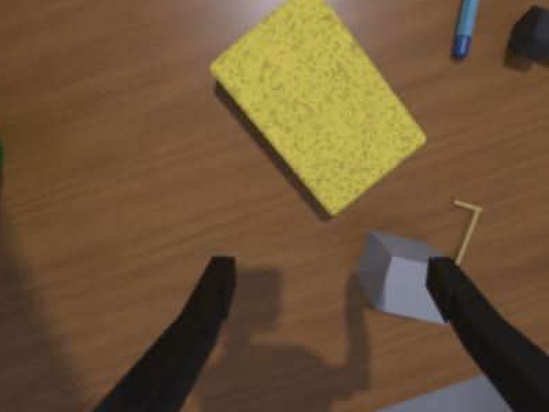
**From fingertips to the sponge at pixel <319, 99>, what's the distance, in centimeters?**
roughly 10.0 centimetres

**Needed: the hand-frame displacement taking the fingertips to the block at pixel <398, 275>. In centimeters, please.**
right 4.1 centimetres; down 4.1 centimetres; forward 6.1 centimetres

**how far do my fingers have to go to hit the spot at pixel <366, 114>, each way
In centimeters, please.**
right 2.4 centimetres; up 3.8 centimetres; forward 9.0 centimetres

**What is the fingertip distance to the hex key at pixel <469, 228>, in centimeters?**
roughly 15.2 centimetres

